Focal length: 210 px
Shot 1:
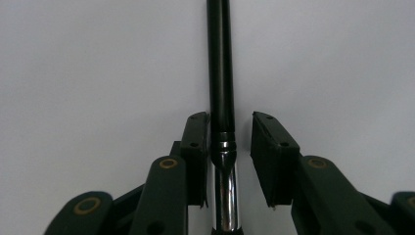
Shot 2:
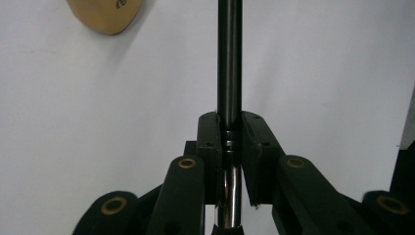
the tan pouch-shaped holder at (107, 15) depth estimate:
21.9 cm
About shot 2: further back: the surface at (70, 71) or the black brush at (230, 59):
The surface at (70, 71)
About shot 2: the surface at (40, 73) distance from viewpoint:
24.7 cm
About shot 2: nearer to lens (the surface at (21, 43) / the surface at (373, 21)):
The surface at (373, 21)
